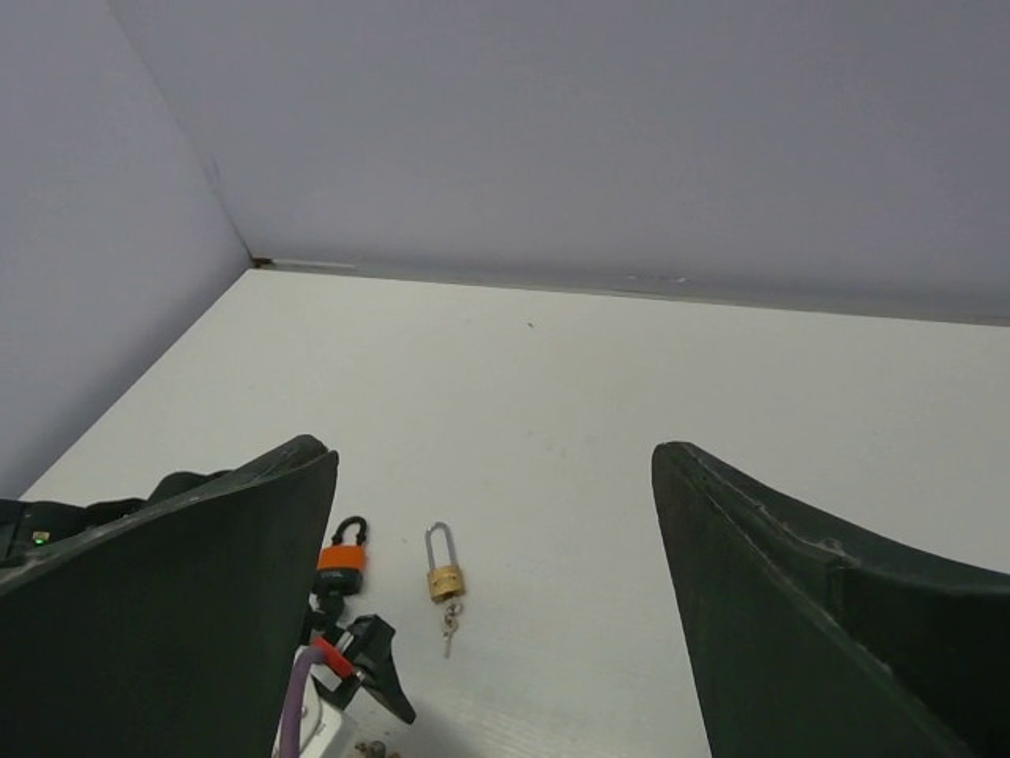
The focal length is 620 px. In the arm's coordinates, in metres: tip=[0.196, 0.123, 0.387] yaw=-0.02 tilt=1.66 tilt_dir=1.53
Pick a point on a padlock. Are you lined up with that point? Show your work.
Padlock: at (447, 585)
Going straight down, the gripper lands: below the image
Error right in the image ~ -0.115 m
Error up in the image ~ 0.161 m
Image right, in the arm's axes = (cos(yaw), sin(yaw)) = (cos(-0.02), sin(-0.02)) = (1.000, -0.020)
Image up, in the arm's axes = (-sin(yaw), cos(yaw)) = (0.020, 1.000)
Move = error right * image right + error up * image up = -0.115 * (1.000, -0.020) + 0.161 * (0.020, 1.000) = (-0.112, 0.163) m
Goal = tip + move = (0.196, 0.123) + (-0.112, 0.163) = (0.084, 0.286) m
Distance to move = sqrt((-0.112)**2 + 0.163**2) = 0.198 m
Lined up (within 0.02 m)? 0.198 >= 0.02, so no
